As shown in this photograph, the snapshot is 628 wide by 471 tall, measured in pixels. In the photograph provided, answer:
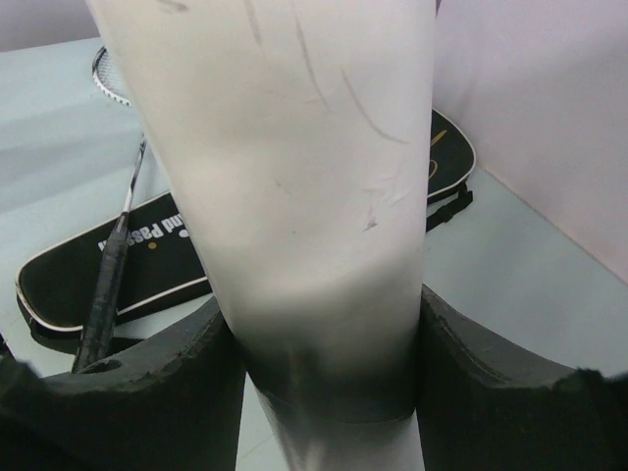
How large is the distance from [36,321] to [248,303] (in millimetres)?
403

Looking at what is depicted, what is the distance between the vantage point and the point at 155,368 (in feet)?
0.245

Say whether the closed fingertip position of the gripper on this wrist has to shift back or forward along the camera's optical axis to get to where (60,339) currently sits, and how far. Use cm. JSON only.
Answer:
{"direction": "forward", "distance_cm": 25.6}

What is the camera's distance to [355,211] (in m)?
0.073

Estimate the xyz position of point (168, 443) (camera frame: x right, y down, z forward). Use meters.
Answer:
(-0.024, 0.034, 0.070)

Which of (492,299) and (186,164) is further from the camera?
(492,299)

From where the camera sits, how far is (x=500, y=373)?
0.220ft

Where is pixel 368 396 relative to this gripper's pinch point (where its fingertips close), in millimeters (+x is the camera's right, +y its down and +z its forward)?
(8, 22, -45)

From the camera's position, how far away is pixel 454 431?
0.085 metres

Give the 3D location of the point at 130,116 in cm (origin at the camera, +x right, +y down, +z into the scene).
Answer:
(-26.4, -17.2, 61.6)

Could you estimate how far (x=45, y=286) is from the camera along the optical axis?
421 mm

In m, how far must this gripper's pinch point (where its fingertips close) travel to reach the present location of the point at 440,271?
0.455

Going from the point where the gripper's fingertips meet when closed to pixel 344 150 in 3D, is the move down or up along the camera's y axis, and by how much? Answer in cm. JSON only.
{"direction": "up", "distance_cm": 3.1}

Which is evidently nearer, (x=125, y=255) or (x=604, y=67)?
(x=125, y=255)

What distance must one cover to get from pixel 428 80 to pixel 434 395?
7.3 centimetres

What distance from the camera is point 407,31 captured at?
6.1cm

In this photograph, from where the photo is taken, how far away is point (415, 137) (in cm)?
7.3

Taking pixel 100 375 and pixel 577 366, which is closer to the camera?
pixel 100 375

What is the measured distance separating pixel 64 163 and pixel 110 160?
0.173ft

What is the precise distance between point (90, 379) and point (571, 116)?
28.50 inches

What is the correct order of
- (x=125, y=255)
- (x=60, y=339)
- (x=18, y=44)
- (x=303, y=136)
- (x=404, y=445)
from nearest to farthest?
(x=303, y=136) → (x=404, y=445) → (x=60, y=339) → (x=125, y=255) → (x=18, y=44)

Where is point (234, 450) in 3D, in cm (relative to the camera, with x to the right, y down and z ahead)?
(-2.2, 5.9, 11.6)

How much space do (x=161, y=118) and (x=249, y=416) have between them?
396mm

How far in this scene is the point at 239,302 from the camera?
0.089 meters

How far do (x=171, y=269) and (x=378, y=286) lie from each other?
424 millimetres

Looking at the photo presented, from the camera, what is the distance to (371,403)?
0.350ft

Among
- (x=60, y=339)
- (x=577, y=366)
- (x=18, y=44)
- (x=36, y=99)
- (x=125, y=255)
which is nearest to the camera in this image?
(x=60, y=339)
